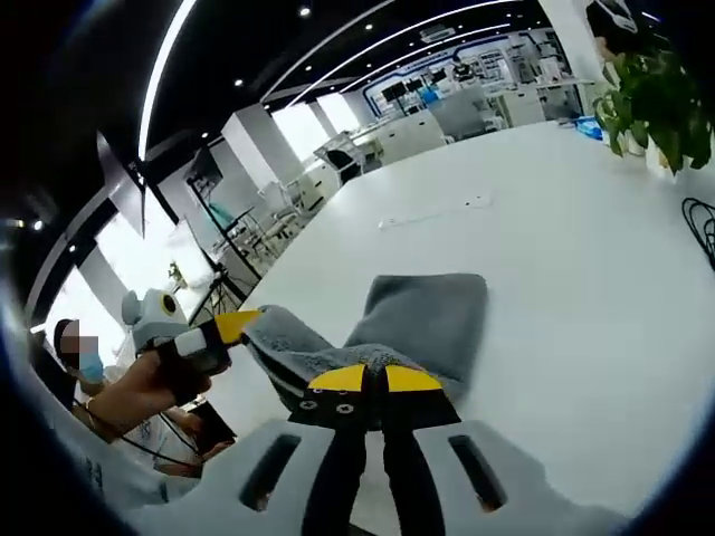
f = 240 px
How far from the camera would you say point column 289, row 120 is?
195.8 inches
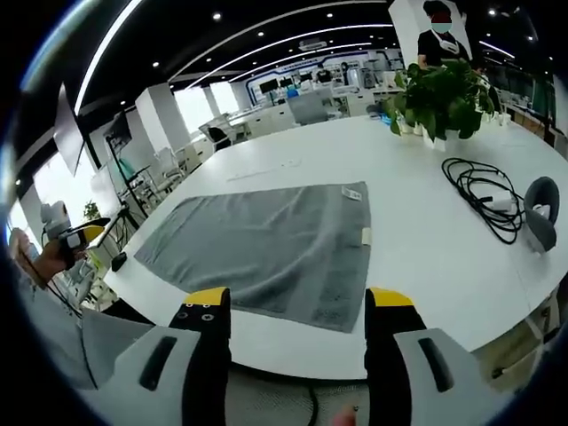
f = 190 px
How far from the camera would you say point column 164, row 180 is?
117.1 inches
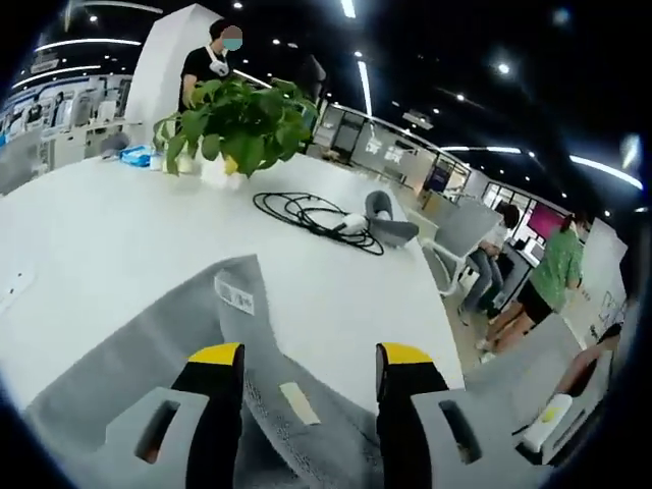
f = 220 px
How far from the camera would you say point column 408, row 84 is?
125.3 inches
